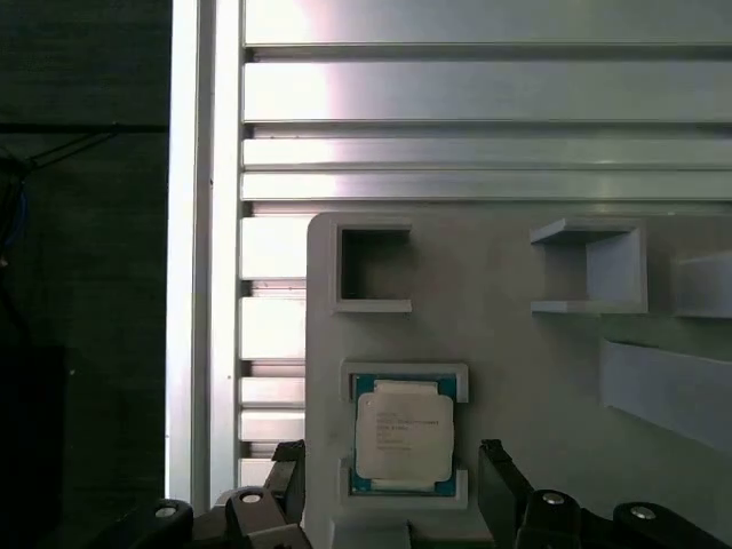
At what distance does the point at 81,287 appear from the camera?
106.9 cm

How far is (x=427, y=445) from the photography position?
20.0cm

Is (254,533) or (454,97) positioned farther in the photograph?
(454,97)

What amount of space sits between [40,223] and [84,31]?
0.49 metres

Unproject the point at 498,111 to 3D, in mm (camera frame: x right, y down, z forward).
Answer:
(68, -85, 228)

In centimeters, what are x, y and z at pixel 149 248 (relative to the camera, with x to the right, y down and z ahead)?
(-50.8, -7.2, 107.0)

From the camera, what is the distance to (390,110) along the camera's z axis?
0.23m

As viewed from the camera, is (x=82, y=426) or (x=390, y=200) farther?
(x=82, y=426)

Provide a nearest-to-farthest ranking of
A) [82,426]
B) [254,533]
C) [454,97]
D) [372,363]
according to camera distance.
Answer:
[254,533]
[372,363]
[454,97]
[82,426]

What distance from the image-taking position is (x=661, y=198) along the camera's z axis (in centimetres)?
22.5

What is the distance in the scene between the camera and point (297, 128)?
0.758 feet

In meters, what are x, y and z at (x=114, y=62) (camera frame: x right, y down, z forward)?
(-0.614, -0.536, 1.109)

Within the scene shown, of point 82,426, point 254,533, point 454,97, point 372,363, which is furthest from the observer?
point 82,426

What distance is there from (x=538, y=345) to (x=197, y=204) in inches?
7.17

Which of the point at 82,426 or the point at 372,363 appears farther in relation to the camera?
the point at 82,426

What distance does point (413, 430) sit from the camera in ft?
0.66

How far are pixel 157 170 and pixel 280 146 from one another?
98.3 centimetres

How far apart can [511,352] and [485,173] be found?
90mm

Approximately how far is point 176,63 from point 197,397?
0.17m

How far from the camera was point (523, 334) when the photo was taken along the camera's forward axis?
217mm

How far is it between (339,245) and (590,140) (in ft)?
0.47

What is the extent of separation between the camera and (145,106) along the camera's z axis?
1.10 metres

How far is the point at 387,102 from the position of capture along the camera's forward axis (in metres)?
0.23
